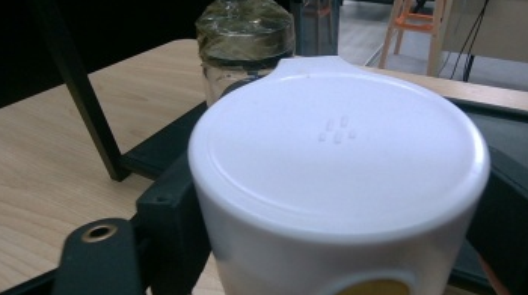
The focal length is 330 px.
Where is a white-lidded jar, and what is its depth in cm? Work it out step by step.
Location: (338, 157)
Opposite edges: (196, 187), (483, 187)
Apparent span = 483 - 196 = 287 px
Actual span ≈ 4.3 cm
Depth = focal length * actual span / apparent span = 330 * 4.3 / 287 = 4.9 cm
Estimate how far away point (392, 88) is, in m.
0.069
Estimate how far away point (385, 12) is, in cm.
330.8
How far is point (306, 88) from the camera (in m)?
0.070
